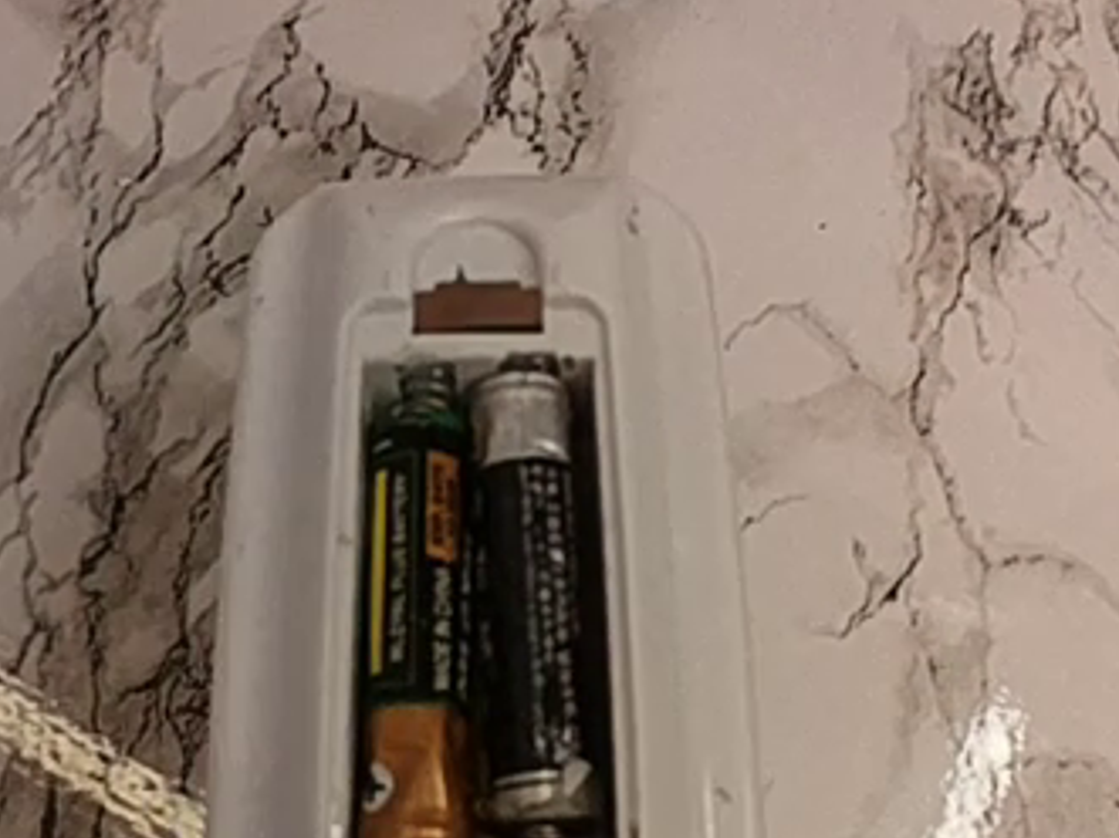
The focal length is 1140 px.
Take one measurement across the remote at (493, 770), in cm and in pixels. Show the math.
Real span: about 4.6 cm
Edge pixels: (211, 770), (755, 770)
Span in pixels = 755 - 211 = 544 px
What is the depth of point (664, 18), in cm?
24.6
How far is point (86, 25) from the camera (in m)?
0.226
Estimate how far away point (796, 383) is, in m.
0.215
